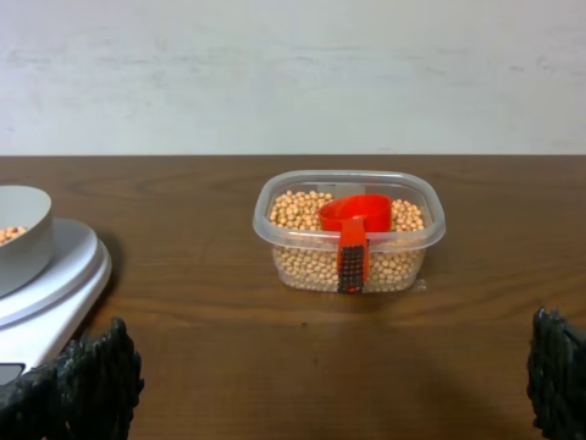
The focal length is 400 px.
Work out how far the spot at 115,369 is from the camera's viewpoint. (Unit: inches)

3.5 in.

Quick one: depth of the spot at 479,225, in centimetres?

42.6 cm.

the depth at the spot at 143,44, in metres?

0.546 m.

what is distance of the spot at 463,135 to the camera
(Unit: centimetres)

57.8 cm.

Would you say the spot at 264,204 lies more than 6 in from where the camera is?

Yes.

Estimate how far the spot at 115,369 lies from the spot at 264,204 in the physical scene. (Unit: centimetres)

26.2 cm.

